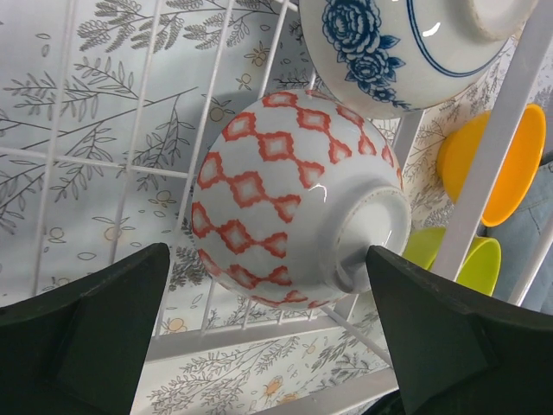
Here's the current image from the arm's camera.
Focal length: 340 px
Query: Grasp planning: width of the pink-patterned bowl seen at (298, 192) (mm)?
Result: I'd estimate 77 mm.
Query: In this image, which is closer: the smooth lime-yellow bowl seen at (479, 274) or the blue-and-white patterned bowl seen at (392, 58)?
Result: That's the blue-and-white patterned bowl.
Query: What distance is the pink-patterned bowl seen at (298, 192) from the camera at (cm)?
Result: About 12.5 cm from the camera.
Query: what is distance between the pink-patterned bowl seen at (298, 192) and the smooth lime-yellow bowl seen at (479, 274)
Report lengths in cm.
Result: 28.6 cm or so.
